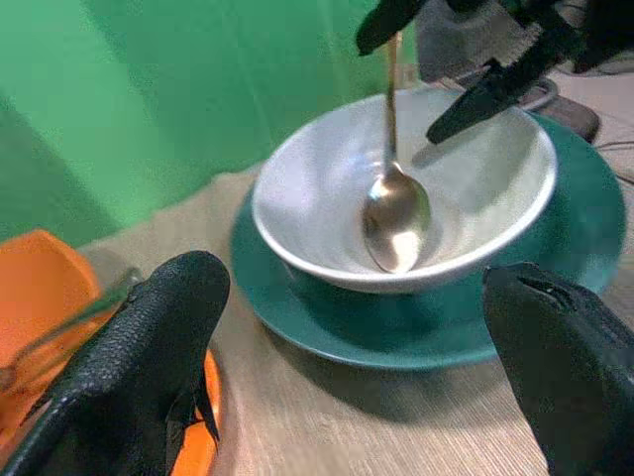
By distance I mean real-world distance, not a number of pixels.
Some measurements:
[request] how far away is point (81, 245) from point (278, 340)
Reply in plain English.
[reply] That's roughly 0.228 m.
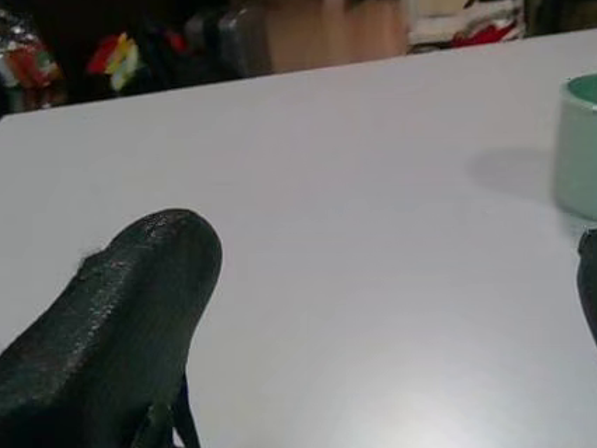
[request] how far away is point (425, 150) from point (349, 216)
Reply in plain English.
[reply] That's roughly 0.109 m.
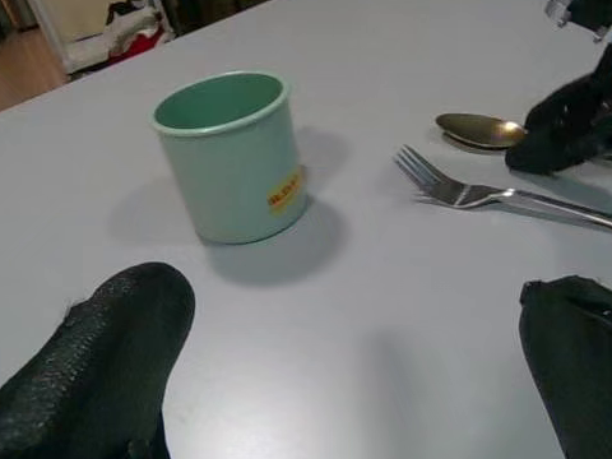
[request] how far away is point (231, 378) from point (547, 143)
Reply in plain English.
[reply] That's roughly 0.213 m.
